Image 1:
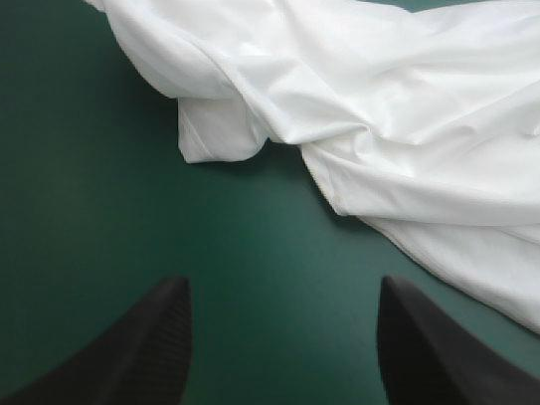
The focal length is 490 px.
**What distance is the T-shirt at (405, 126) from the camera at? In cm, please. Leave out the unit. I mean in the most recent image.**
33.7

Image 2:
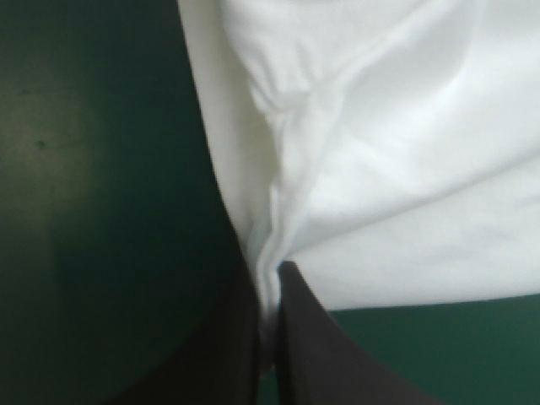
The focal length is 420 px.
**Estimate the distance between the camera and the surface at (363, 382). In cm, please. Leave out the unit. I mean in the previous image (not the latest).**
30.5

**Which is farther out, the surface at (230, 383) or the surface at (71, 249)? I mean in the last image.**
surface at (71, 249)

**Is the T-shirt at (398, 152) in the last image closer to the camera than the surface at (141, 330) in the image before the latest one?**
No

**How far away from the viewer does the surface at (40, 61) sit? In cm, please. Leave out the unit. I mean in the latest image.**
10.2

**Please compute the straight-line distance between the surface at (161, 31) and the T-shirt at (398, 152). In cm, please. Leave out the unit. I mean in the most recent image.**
7.1

